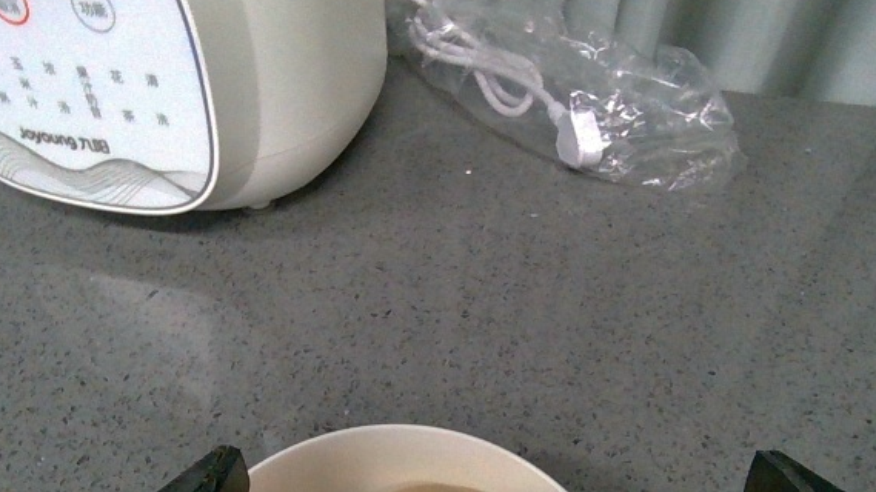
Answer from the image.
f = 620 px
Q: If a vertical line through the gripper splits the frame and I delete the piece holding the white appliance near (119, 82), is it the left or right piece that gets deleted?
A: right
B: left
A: B: left
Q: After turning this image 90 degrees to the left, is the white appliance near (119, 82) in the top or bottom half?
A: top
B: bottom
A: B: bottom
